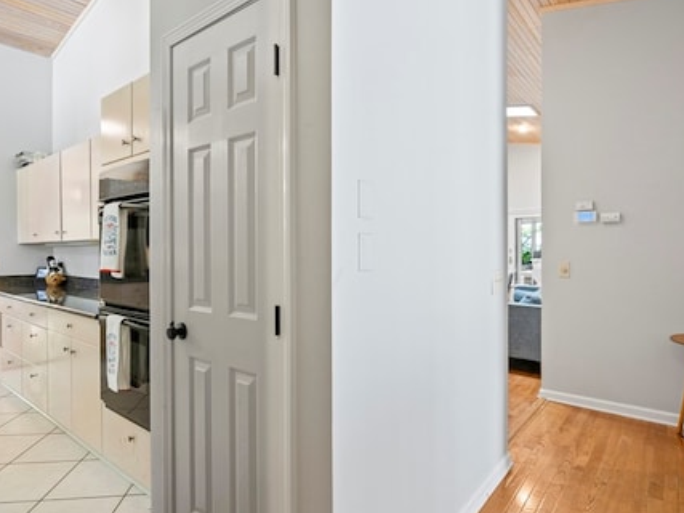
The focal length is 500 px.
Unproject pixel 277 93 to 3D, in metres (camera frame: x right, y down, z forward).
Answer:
(-0.20, -0.51, 1.54)

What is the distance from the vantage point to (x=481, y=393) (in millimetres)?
2433

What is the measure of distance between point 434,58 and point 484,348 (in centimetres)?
137

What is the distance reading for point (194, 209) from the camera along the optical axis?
1.91m

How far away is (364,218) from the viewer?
1537 mm

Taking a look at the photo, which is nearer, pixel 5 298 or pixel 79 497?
pixel 79 497

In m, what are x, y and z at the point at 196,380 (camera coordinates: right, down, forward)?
(-0.55, 0.47, 1.92)

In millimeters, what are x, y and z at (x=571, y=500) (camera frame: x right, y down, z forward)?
(1096, 1166, 2455)

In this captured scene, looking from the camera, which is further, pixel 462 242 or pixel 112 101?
pixel 112 101

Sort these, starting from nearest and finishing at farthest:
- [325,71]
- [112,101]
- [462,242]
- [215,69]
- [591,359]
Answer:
1. [325,71]
2. [215,69]
3. [462,242]
4. [112,101]
5. [591,359]

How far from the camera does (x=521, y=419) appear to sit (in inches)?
140

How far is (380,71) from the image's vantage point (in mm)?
1604

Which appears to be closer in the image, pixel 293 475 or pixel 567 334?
pixel 293 475

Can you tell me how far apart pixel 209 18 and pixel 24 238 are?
388 cm

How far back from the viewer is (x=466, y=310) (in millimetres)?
2258

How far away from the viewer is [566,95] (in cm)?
379

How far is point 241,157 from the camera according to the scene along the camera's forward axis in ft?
5.60

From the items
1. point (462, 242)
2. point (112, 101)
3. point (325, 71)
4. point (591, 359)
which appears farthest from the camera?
point (591, 359)

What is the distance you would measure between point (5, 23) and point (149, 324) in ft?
12.9

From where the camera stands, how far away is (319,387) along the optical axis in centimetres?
146

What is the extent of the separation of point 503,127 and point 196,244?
1742 millimetres

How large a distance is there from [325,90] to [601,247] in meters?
3.01

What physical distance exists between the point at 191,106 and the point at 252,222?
1.96ft
